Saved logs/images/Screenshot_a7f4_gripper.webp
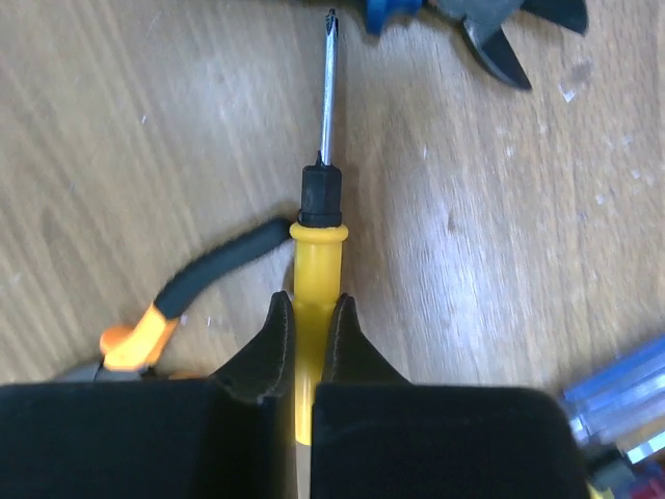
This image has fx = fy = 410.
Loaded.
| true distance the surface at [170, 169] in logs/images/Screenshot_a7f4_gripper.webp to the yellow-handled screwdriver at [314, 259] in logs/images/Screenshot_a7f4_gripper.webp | 64 mm |
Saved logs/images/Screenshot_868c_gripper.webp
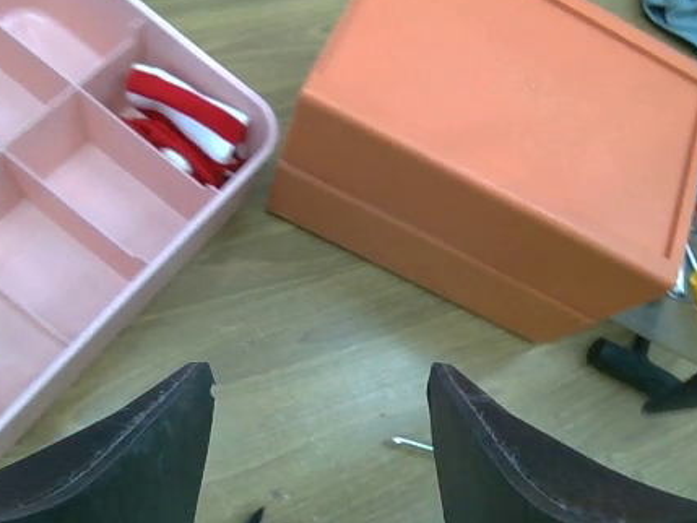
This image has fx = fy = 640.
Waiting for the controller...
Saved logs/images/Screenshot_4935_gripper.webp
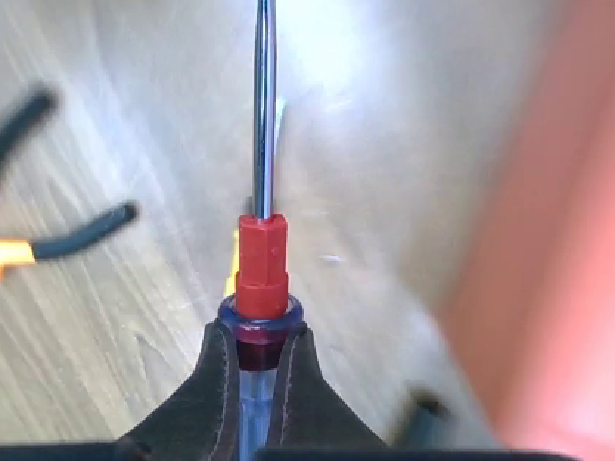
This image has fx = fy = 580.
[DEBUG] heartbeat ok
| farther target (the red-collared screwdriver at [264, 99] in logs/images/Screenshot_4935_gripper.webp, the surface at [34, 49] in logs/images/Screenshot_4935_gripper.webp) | the surface at [34, 49] in logs/images/Screenshot_4935_gripper.webp |
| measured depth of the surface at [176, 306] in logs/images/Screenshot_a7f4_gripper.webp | 151 mm |
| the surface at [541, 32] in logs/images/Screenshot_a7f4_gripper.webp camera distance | 120 mm |
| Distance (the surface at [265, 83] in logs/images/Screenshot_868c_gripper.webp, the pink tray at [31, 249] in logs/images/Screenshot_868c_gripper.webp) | 213 mm |
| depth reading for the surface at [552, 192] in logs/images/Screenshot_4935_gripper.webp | 199 mm |
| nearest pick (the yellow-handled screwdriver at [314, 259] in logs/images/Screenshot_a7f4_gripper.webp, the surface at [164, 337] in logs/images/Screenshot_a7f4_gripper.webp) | the yellow-handled screwdriver at [314, 259] in logs/images/Screenshot_a7f4_gripper.webp |
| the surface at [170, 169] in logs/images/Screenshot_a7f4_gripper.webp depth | 145 mm |
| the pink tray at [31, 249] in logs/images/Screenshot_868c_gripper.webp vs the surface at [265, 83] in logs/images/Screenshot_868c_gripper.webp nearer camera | the pink tray at [31, 249] in logs/images/Screenshot_868c_gripper.webp |
